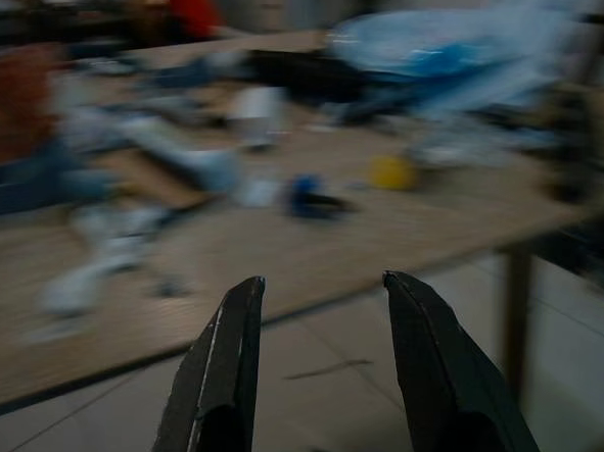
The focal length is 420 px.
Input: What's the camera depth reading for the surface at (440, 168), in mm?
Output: Roughly 367 millimeters from the viewpoint.
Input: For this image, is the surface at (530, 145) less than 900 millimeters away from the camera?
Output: Yes.
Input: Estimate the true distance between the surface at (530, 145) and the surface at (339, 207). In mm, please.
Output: Around 212 millimeters, point to point.
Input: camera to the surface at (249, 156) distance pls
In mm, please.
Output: It's about 400 millimeters away.
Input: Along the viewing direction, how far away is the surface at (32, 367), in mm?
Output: Looks like 219 millimeters.
